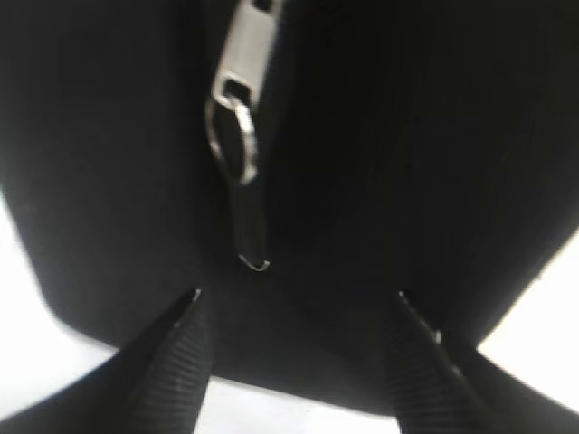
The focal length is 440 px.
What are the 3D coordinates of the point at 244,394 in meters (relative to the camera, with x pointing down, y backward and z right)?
(0.072, -0.168, -0.018)

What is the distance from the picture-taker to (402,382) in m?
0.10

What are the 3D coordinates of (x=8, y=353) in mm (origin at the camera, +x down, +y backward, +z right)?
(55, -165, -105)

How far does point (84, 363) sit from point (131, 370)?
0.347 feet

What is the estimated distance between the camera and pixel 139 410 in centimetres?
6.9

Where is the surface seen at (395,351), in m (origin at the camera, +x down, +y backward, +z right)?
(0.036, -0.108, 0.025)

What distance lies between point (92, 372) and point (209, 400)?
0.325ft

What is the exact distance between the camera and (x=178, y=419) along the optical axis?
90 mm

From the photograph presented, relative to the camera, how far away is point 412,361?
0.10m

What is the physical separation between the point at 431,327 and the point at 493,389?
0.073 feet

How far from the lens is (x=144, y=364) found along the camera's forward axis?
8.0 centimetres

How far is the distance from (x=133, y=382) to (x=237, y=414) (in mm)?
102

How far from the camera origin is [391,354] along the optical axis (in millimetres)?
111

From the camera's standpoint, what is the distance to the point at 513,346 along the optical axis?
0.17 meters

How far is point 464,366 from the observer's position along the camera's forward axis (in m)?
0.08

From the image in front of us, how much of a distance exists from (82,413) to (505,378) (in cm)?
6.8

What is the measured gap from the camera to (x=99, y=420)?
0.206ft
